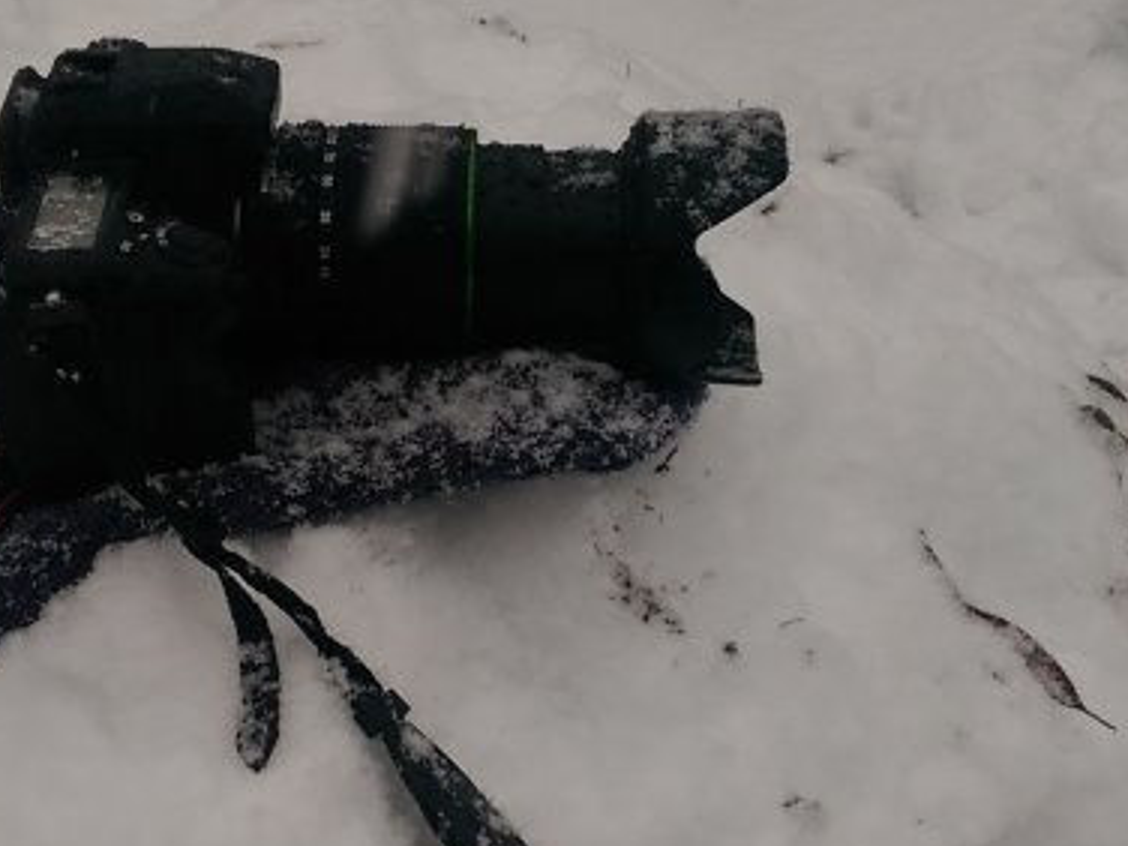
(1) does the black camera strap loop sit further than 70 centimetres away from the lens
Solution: no
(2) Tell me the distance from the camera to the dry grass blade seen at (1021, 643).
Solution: The dry grass blade seen at (1021, 643) sits 60.3 centimetres from the camera.
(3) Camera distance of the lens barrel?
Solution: The depth of the lens barrel is 54.5 centimetres.
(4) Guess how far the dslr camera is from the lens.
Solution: The dslr camera appears at a camera distance of 54.5 centimetres.
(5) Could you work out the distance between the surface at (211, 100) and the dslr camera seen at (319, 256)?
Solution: The segment joining the surface at (211, 100) and the dslr camera seen at (319, 256) has a length of 4.9 centimetres.
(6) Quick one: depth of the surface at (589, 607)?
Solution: Along the camera's viewing axis, the surface at (589, 607) is 55.6 centimetres out.
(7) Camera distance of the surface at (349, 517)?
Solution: The image puts the surface at (349, 517) at a depth of 55.4 centimetres.
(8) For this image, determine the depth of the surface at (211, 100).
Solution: The distance from the camera to the surface at (211, 100) is 52.3 centimetres.
